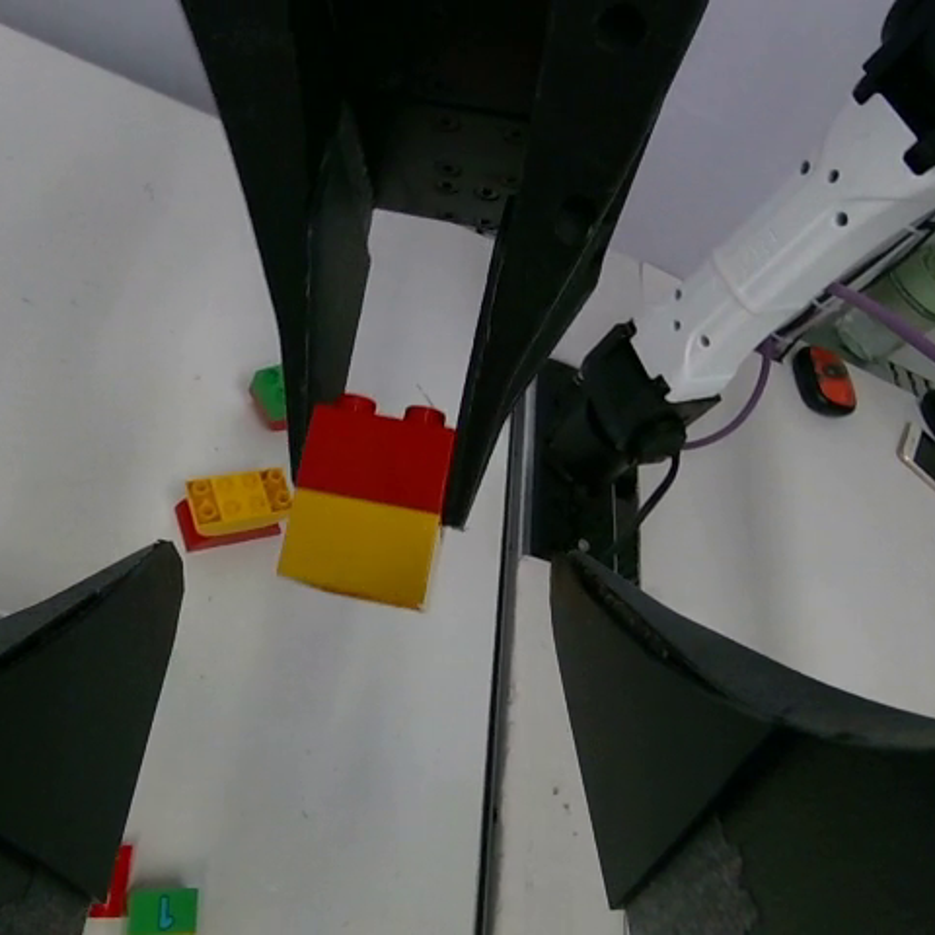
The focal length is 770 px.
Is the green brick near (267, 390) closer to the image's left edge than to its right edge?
yes

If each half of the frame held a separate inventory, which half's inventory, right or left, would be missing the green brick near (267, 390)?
right

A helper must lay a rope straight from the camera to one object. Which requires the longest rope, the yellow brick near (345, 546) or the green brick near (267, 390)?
the green brick

